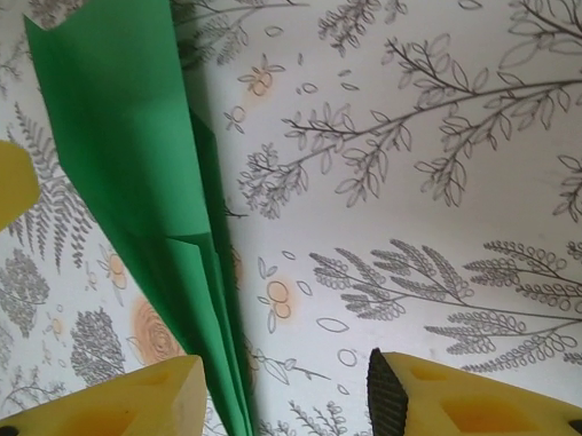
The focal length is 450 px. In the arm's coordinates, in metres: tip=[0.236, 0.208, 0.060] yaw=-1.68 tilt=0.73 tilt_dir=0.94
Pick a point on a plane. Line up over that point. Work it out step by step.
Plane: at (132, 135)
Going straight down, the gripper lands at: (391, 307)
Error right in the picture ≈ -0.103 m
Error up in the picture ≈ 0.055 m
Picture right, in the arm's axes = (cos(yaw), sin(yaw)) = (cos(-1.68), sin(-1.68)) = (-0.109, -0.994)
Picture up, in the arm's axes = (-sin(yaw), cos(yaw)) = (0.994, -0.109)
Move = error right × picture right + error up × picture up = -0.103 × (-0.109, -0.994) + 0.055 × (0.994, -0.109) = (0.066, 0.096) m
Target = tip + move = (0.236, 0.208) + (0.066, 0.096) = (0.302, 0.304) m
Length of the move = √(0.066² + 0.096²) = 0.116 m
Lined up to begin with (within 0.02 m)? 0.116 ≥ 0.02, so no
